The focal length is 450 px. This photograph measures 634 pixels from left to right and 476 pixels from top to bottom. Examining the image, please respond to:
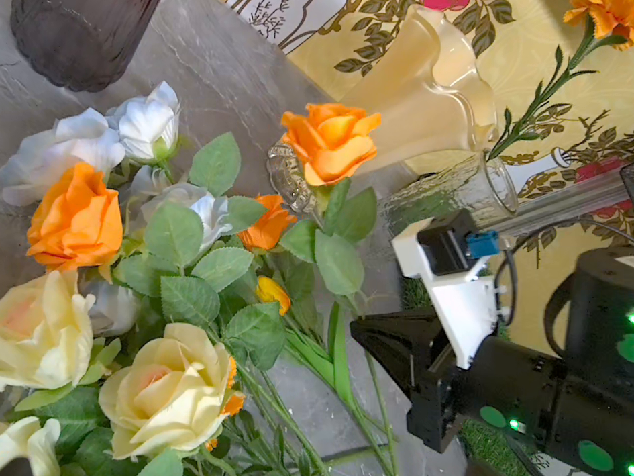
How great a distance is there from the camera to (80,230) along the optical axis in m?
0.258

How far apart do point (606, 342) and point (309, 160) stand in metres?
0.196

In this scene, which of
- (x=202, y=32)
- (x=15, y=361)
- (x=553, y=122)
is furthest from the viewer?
(x=553, y=122)

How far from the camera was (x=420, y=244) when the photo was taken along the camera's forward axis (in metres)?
0.308

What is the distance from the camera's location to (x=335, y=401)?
51.4 cm

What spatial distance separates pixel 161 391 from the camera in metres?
0.248

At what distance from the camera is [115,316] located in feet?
0.956

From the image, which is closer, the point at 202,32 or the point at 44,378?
the point at 44,378

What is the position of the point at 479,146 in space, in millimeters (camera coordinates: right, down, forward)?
(141, -77, 434)

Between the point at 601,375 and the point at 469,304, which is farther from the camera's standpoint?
the point at 469,304

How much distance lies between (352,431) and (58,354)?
376 mm

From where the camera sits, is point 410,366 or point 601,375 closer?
point 601,375

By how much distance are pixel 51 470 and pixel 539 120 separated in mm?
857

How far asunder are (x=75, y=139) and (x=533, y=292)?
3.022 feet

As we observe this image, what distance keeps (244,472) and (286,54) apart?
1.801ft

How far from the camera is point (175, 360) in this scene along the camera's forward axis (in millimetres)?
266

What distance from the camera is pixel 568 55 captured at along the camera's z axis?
73.1 cm

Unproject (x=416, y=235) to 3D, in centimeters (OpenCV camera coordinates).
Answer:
(6.1, -0.2, 30.9)

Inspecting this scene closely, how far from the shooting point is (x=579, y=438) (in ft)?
0.948

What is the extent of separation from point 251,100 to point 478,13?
13.47 inches

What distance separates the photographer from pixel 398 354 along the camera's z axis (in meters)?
0.368

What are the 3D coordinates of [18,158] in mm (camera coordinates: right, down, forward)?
(-208, -52, 281)

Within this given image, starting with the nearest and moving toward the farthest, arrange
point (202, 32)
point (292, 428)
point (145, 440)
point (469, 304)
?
point (145, 440), point (469, 304), point (292, 428), point (202, 32)
